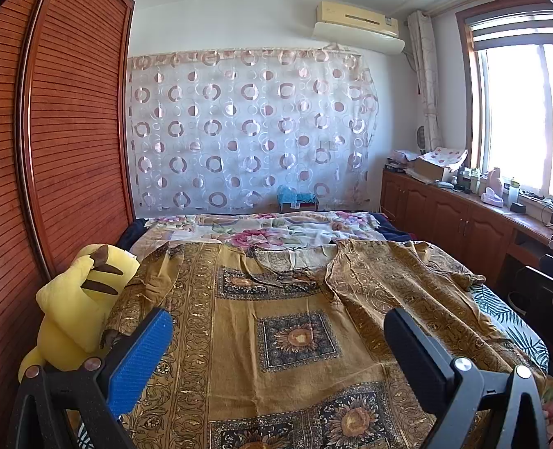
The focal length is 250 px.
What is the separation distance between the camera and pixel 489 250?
1.110m

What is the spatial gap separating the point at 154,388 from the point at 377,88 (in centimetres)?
255.3

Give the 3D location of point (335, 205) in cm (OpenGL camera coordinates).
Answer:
(53.5, 17.4, -229.1)

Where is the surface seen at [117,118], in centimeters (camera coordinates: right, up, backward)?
(-78.6, 54.2, -100.8)

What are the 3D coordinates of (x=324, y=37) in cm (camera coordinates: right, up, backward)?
(41.6, 164.4, -175.9)

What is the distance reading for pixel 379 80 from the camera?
198.6 cm

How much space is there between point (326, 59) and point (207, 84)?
1.042 meters

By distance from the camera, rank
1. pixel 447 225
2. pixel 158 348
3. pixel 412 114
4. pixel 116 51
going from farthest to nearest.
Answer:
pixel 412 114 → pixel 447 225 → pixel 116 51 → pixel 158 348

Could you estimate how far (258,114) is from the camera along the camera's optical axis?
1979 mm

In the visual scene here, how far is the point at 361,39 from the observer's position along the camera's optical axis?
1718 mm

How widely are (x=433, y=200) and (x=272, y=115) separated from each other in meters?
1.440

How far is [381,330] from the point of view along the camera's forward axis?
302mm

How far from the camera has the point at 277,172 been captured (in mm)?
2161

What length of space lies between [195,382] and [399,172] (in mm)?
2284

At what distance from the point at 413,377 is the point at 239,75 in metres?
2.237

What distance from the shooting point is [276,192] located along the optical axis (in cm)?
220.7

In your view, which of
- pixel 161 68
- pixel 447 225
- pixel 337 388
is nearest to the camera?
pixel 337 388

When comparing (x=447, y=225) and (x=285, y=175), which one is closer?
(x=447, y=225)

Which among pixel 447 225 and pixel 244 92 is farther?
pixel 244 92

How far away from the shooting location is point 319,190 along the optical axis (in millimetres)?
2239

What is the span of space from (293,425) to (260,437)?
0.110 ft

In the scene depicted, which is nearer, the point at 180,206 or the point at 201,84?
the point at 201,84

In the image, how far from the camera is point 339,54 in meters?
1.860
